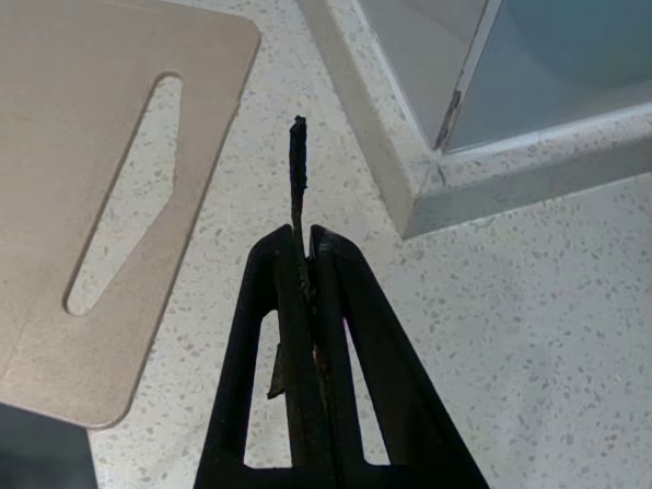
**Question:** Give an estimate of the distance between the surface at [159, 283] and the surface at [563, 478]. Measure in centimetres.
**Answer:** 19.6 cm

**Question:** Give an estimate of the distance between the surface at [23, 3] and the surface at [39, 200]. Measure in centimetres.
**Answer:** 13.8 cm

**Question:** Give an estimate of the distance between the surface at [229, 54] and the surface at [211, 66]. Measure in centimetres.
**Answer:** 1.3 cm

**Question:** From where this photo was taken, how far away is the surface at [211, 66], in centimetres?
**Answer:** 38.9 cm

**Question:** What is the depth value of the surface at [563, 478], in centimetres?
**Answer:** 30.6 cm

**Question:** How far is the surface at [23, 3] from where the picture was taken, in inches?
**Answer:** 15.9 in

